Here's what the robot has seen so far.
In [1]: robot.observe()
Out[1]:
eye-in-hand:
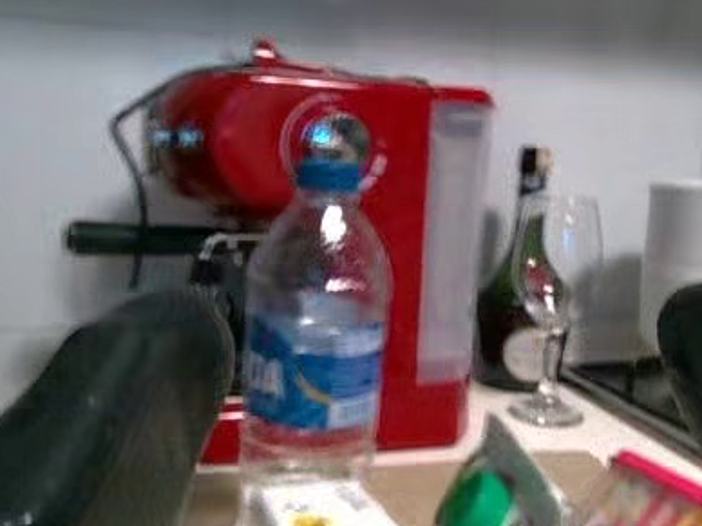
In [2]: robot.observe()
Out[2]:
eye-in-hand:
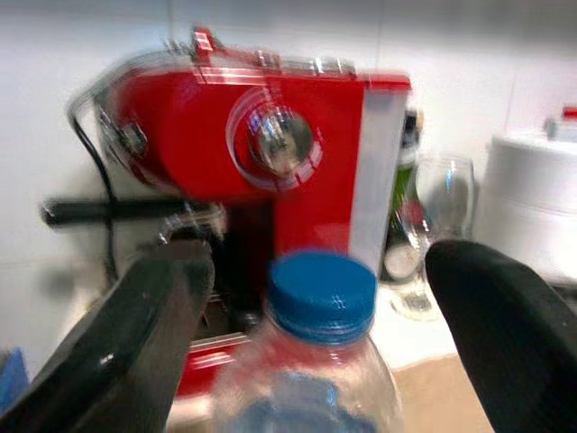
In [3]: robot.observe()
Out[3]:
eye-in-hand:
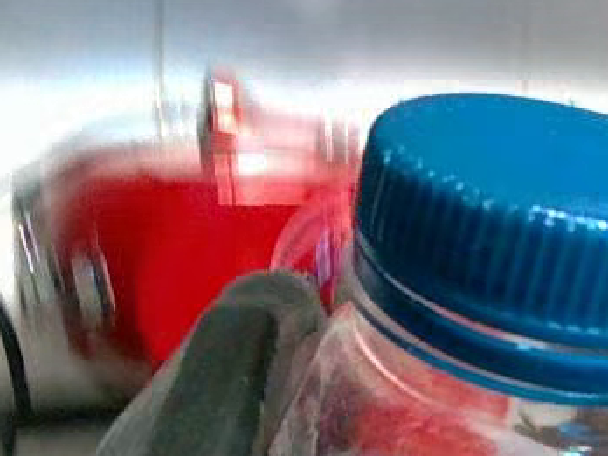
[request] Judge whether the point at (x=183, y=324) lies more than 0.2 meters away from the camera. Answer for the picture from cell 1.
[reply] No.
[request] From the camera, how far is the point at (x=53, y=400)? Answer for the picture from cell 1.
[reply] 0.067 meters.
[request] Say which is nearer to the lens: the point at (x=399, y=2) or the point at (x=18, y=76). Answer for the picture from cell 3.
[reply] The point at (x=18, y=76).
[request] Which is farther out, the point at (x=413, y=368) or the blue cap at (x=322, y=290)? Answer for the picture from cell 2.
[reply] The point at (x=413, y=368).
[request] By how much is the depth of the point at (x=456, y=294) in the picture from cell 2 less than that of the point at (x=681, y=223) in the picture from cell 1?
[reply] 0.551 meters.
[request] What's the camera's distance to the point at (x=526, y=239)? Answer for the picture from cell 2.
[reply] 0.455 meters.
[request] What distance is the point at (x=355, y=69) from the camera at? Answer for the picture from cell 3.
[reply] 0.513 meters.
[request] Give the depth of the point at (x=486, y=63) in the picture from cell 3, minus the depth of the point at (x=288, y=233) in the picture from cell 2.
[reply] 0.238 meters.
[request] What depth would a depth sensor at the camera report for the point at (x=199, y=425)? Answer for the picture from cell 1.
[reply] 0.088 meters.
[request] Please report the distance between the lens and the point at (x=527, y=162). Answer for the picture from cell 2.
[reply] 0.442 meters.
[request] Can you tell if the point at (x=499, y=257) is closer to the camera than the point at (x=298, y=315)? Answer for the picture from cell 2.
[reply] Yes.
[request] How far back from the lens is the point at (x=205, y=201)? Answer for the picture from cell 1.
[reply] 0.532 meters.
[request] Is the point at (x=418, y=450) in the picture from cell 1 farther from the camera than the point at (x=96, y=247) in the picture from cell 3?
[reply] Yes.
